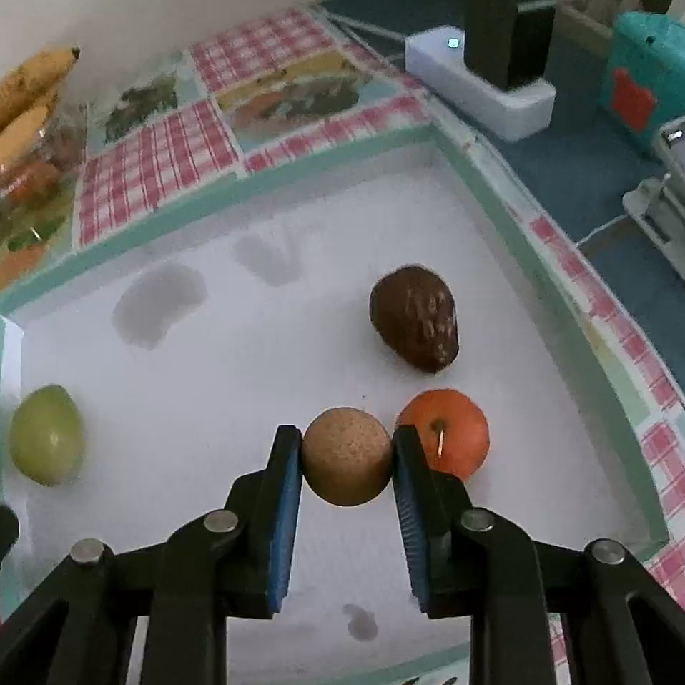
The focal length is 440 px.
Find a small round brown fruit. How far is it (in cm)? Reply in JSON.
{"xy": [345, 452], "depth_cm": 10.2}
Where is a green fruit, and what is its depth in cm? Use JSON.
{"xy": [48, 442], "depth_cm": 16.9}
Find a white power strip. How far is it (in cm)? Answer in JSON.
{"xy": [433, 56], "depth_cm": 26.6}
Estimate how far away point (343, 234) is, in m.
0.230
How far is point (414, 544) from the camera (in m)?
0.080
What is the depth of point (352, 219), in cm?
23.4
